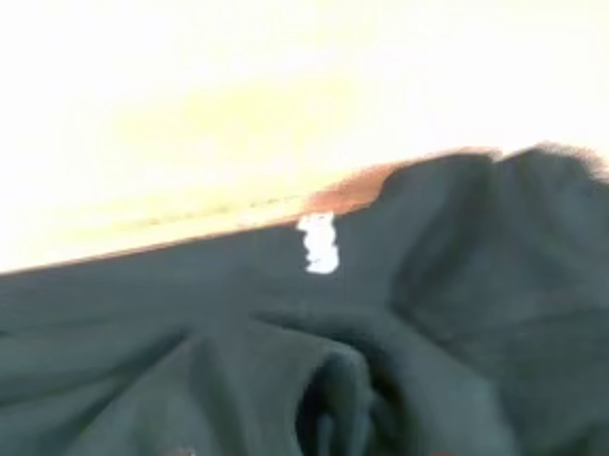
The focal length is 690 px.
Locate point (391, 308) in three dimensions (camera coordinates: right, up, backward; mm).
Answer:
(31, -28, -241)

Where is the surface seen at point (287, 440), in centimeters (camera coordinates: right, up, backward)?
(-0.4, -5.5, -17.7)

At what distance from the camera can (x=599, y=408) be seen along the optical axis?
248mm

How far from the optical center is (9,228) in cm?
23.5

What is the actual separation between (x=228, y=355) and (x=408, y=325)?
74 mm

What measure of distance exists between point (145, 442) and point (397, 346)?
8.2 cm

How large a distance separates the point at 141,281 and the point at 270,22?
12.2 cm

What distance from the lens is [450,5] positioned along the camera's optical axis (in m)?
0.312

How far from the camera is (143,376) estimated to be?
0.203 metres

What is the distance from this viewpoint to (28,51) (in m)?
0.248

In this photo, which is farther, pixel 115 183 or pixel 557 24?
pixel 557 24

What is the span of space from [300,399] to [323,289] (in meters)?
0.053

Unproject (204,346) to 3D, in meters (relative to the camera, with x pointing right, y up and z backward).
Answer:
(-0.029, -0.035, -0.204)

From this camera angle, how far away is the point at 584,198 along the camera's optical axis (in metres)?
0.252

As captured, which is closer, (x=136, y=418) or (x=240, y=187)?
(x=136, y=418)

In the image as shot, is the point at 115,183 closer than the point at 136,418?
No

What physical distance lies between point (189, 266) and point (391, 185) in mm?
81

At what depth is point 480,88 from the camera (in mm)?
309

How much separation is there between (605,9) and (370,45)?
136 millimetres

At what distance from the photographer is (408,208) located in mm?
248

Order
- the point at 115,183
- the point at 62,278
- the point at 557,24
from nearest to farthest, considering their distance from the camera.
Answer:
the point at 62,278, the point at 115,183, the point at 557,24

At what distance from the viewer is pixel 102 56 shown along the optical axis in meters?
0.257

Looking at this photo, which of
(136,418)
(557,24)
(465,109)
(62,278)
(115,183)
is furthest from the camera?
(557,24)
